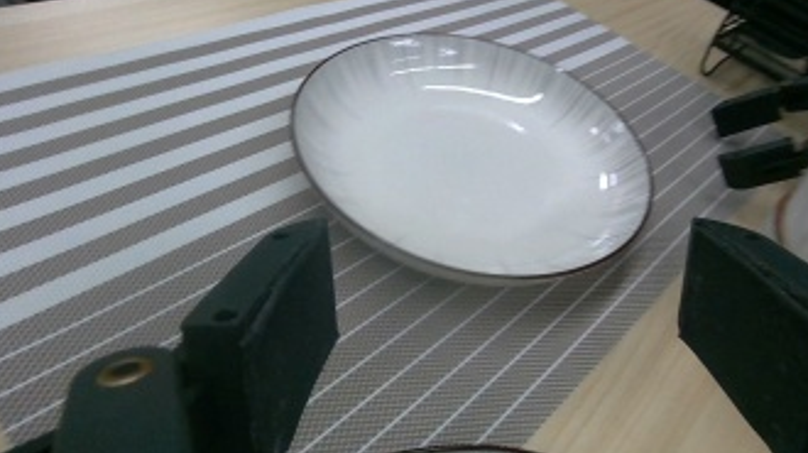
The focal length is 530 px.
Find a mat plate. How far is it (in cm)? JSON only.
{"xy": [468, 150], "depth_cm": 29.5}
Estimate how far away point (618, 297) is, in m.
0.253
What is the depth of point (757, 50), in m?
0.446
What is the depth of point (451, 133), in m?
0.302
